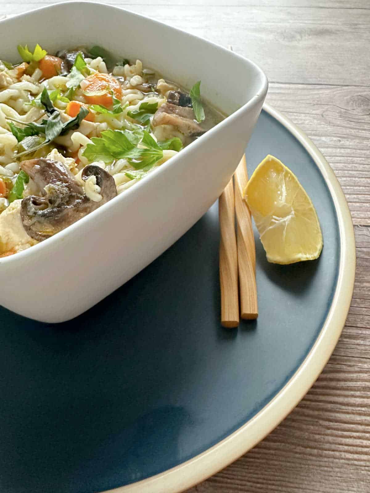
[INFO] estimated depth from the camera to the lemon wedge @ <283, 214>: 14.1 inches.
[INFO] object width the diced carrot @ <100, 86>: 0.7 inches.
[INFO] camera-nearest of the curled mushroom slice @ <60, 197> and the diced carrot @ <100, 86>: The curled mushroom slice.
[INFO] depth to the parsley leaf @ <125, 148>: 13.3 inches.
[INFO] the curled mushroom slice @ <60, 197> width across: 1.2 inches.
